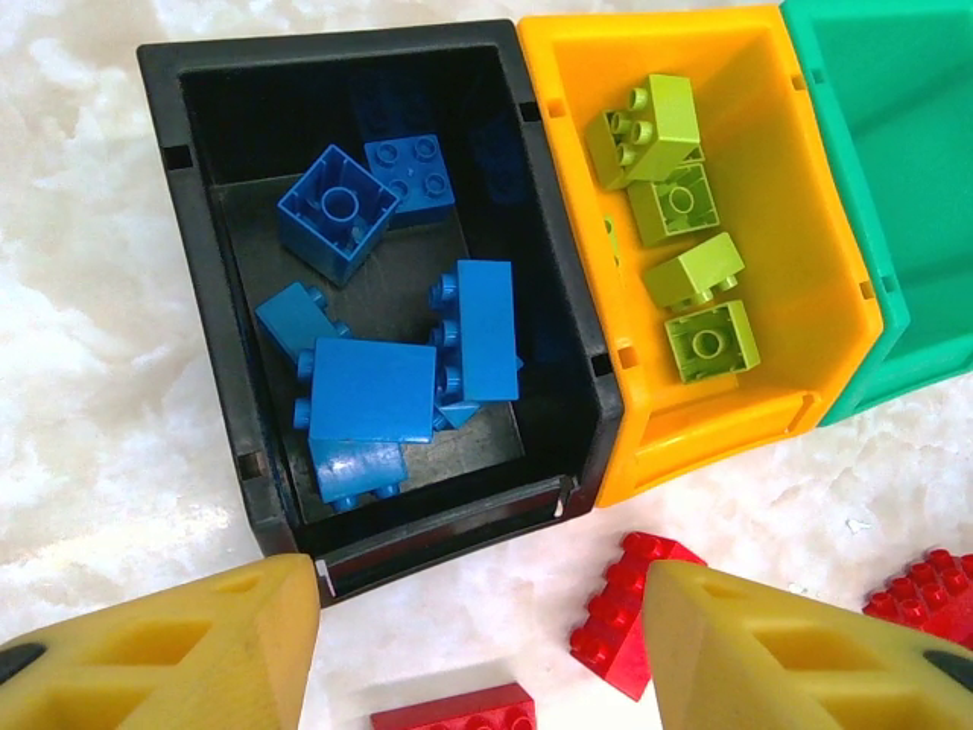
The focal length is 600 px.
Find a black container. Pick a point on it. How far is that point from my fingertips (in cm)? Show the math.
Where the fingertips would meet: pixel (481, 588), depth ≈ 9.4 cm
Black container: pixel (245, 110), depth ≈ 19.7 cm
Forward = object depth - fingertip depth = 19.7 - 9.4 = 10.3 cm
Right of the fingertips ≈ -7.7 cm
Down from the fingertips ≈ -12.0 cm
Straight-line distance = √(forward² + right² + down²) = √(10.3² + (-7.7)² + (-12.0)²) = 17.6 cm
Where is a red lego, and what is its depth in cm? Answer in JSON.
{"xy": [605, 645], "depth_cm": 24.4}
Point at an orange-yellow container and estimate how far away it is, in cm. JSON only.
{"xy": [806, 289], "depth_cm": 25.3}
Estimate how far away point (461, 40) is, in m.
0.20
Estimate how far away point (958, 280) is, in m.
0.31
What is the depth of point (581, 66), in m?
0.23
